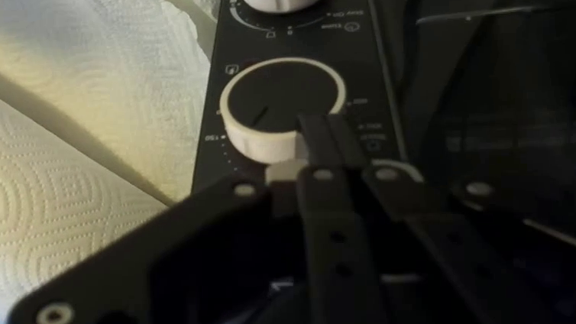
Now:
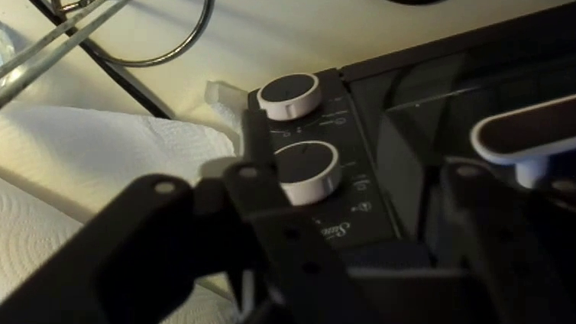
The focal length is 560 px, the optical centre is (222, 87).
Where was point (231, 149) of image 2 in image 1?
[193, 33]
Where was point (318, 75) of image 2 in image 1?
out of view
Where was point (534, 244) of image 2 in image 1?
on the gripper
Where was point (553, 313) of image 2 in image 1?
on the gripper
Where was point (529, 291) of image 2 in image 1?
on the gripper
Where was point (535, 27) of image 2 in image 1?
out of view
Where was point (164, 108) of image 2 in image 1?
out of view
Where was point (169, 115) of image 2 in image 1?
out of view
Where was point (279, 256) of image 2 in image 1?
on the gripper
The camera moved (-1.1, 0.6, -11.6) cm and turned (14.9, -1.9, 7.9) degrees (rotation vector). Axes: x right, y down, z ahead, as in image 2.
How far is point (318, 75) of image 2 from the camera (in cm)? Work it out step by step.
Match in image 1: out of view, so can't triangulate
Estimated depth ≈ 41.2 cm
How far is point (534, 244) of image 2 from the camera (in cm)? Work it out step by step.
Match in image 1: it moves with the camera, so can't triangulate
Estimated depth ≈ 9.5 cm
